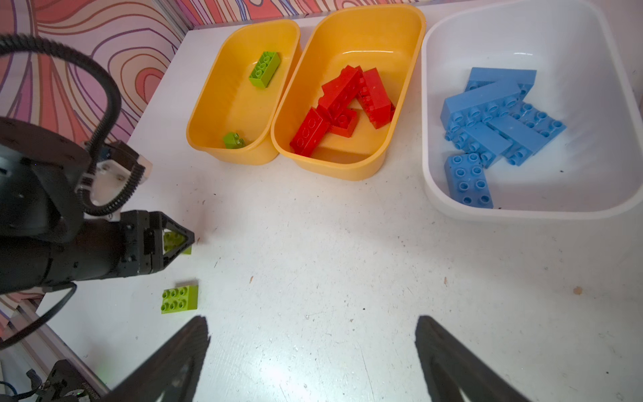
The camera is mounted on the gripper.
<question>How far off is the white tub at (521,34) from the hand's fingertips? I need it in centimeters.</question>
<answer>40.8 centimeters</answer>
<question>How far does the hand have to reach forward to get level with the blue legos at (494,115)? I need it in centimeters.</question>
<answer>19.7 centimeters</answer>
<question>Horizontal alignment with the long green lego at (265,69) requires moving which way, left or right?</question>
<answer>Left</answer>
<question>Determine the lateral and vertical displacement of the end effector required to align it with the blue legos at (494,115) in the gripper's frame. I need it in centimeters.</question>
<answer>20.8 centimeters right, 5.4 centimeters up</answer>
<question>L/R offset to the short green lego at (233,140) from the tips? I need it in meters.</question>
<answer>0.119 meters left</answer>
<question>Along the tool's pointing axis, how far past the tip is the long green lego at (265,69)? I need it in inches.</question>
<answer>16.7 inches</answer>
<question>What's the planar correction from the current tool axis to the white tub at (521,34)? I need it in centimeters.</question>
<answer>27.1 centimeters right, 13.4 centimeters up</answer>
